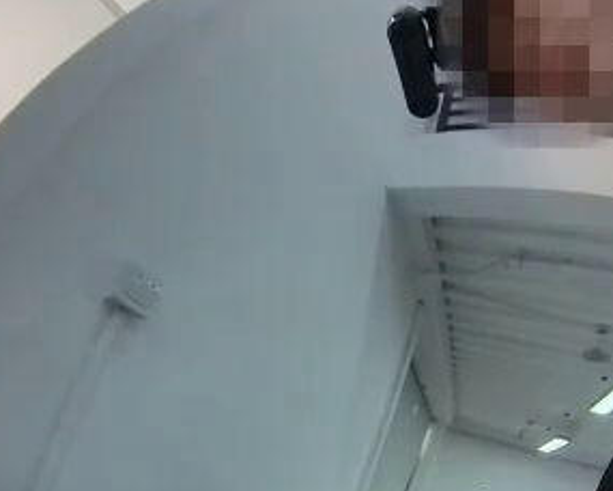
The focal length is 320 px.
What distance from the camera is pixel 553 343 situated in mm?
2240

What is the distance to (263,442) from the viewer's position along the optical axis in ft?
2.93

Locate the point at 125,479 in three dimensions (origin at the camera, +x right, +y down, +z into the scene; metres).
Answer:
(-0.387, 0.465, 0.497)

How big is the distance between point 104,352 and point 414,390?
3495 mm

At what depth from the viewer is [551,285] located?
6.253 feet

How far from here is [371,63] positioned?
5.300 feet

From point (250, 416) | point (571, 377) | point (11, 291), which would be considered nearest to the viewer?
point (11, 291)

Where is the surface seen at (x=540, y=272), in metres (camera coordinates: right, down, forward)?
(1.508, 0.083, 1.896)

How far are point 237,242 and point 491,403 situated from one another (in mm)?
4076

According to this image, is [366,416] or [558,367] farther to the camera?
[558,367]

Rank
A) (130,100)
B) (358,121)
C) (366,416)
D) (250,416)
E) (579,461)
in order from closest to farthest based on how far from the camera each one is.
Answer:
(130,100) → (250,416) → (358,121) → (366,416) → (579,461)

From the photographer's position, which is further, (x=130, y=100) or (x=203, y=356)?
(x=203, y=356)

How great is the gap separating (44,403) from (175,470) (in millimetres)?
372

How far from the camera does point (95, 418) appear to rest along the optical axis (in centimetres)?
47.6

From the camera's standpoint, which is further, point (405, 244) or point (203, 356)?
point (405, 244)

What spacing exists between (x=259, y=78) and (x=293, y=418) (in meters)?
1.09

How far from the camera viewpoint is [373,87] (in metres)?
1.63

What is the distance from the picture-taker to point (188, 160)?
72.0 centimetres

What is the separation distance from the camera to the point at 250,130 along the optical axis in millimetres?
894

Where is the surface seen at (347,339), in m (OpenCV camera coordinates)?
(0.185, 0.405, 1.390)

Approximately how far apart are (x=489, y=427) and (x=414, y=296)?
335.1 centimetres

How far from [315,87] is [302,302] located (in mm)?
755

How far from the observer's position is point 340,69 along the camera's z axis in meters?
1.35
